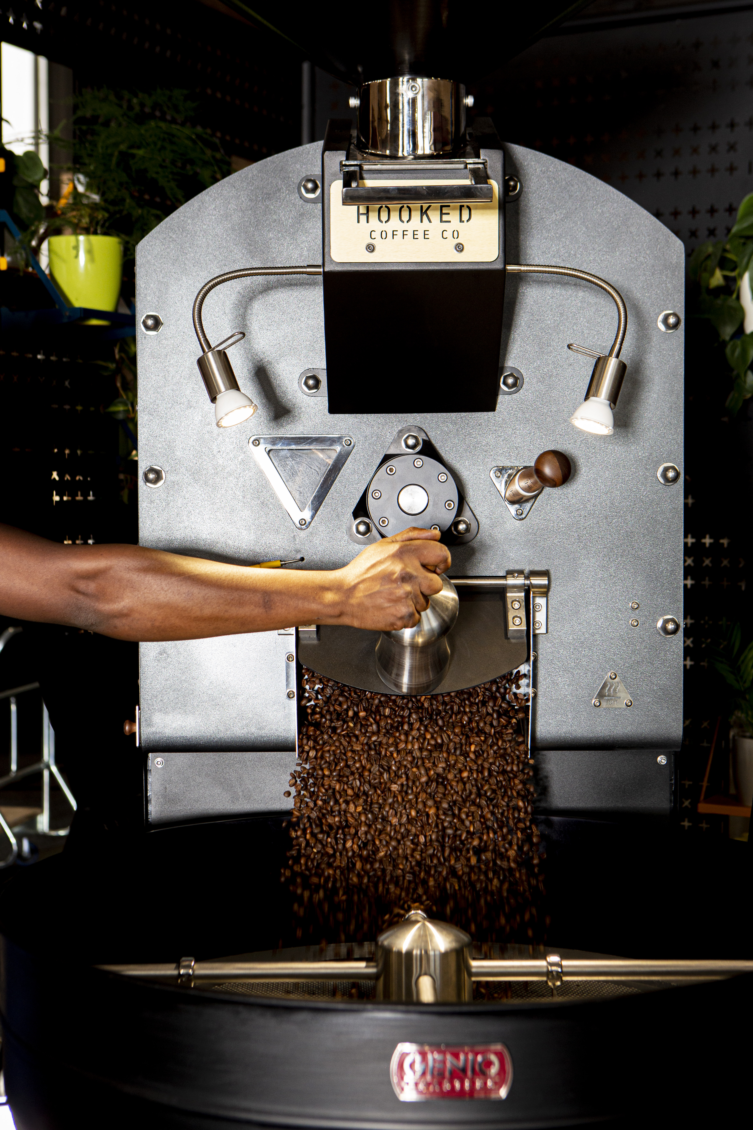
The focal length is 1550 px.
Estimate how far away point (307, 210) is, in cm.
162.2
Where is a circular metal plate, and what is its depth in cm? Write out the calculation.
Pixel: (411, 495)
Edges: (367, 500), (456, 490)
Size in the image = sqrt((456 - 367)**2 + (500 - 490)**2) = 90 px
Physical size ~ 9.4 cm
Depth = focal length * physical size / size in the image = 1550 * 9.4 / 90 = 161.9 cm
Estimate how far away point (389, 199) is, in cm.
150.0
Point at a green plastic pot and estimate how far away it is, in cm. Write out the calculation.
Pixel: (87, 270)
Edges: (68, 235), (106, 323)
Size in the image = sqrt((106 - 68)**2 + (323 - 235)**2) = 96 px
Physical size ~ 15.7 cm
Depth = focal length * physical size / size in the image = 1550 * 15.7 / 96 = 253.5 cm
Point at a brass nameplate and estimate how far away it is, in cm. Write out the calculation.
Pixel: (413, 231)
Edges: (330, 228), (497, 231)
Size in the image = sqrt((497 - 330)**2 + (231 - 228)**2) = 167 px
Physical size ~ 16.5 cm
Depth = focal length * physical size / size in the image = 1550 * 16.5 / 167 = 153.1 cm
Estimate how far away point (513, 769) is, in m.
1.602
